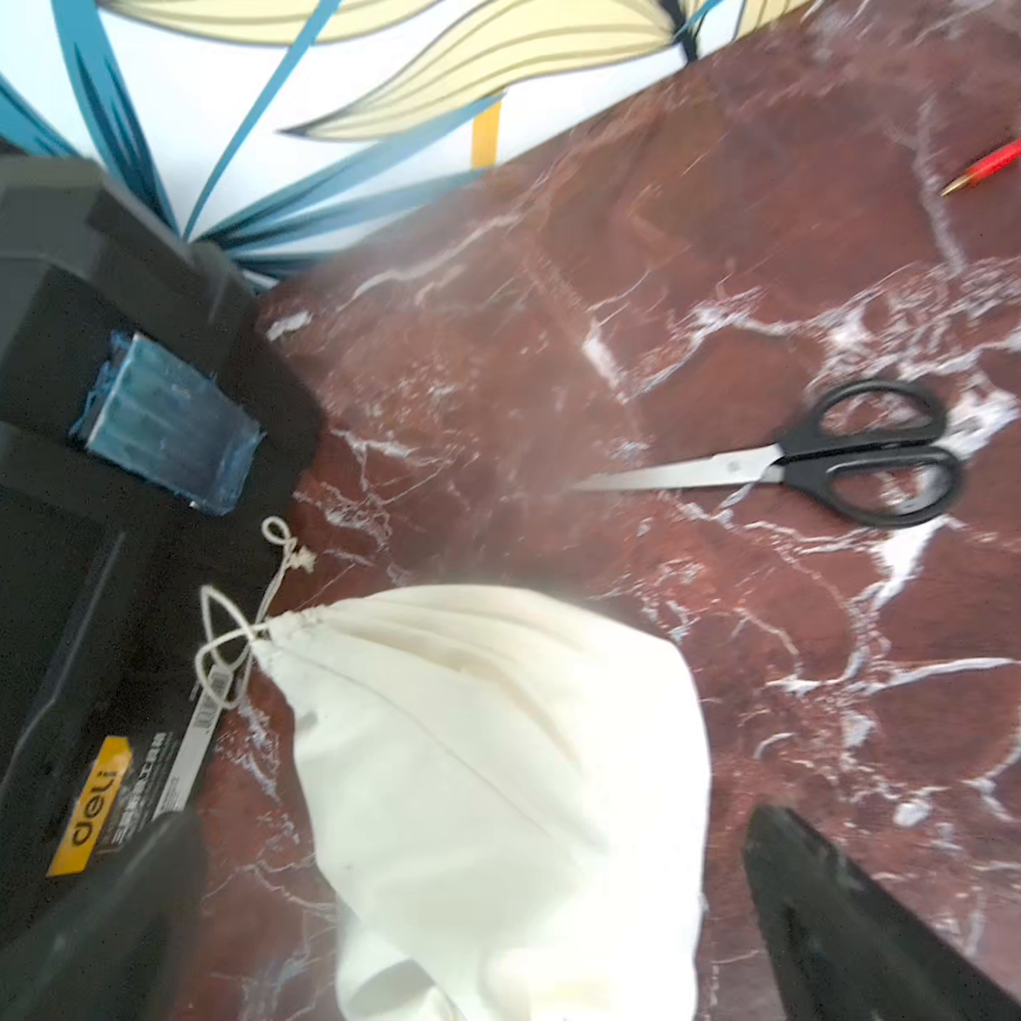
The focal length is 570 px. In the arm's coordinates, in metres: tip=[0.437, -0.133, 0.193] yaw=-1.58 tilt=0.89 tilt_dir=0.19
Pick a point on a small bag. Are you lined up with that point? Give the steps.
Small bag: at (498, 726)
Where the gripper would land, going straight down: (538, 801)
Error right in the picture ≈ -0.011 m
Error up in the picture ≈ 0.020 m
Picture right, in the arm's axes = (cos(yaw), sin(yaw)) = (cos(-1.58), sin(-1.58)) = (-0.009, -1.000)
Picture up, in the arm's axes = (-sin(yaw), cos(yaw)) = (1.000, -0.009)
Move = error right · picture right + error up · picture up = -0.011 · (-0.009, -1.000) + 0.020 · (1.000, -0.009) = (0.020, 0.011) m
New position = tip + move = (0.437, -0.133) + (0.020, 0.011) = (0.457, -0.122) m
Distance to move = √(0.020² + 0.011²) = 0.023 m
Lined up (within 0.02 m)? 0.023 ≥ 0.02, so no
